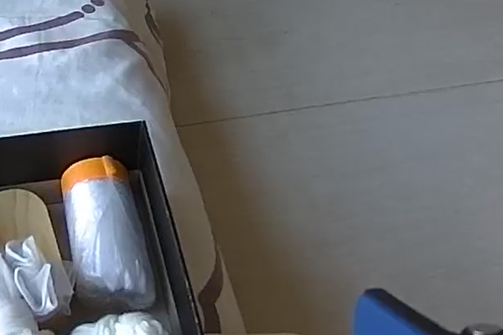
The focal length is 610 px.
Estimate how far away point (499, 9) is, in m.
0.88
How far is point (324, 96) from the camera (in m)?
0.72
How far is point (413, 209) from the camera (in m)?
0.62
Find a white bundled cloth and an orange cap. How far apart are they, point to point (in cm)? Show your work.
White bundled cloth: at (12, 287), depth: about 28.8 cm
Orange cap: at (99, 165), depth: about 36.4 cm
Gap across the image: about 6.8 cm
Depth gap = 36.4 - 28.8 = 7.6 cm
Total distance = sqrt(gap across the image^2 + depth gap^2) = sqrt(6.8^2 + 7.6^2) = 10.2 cm
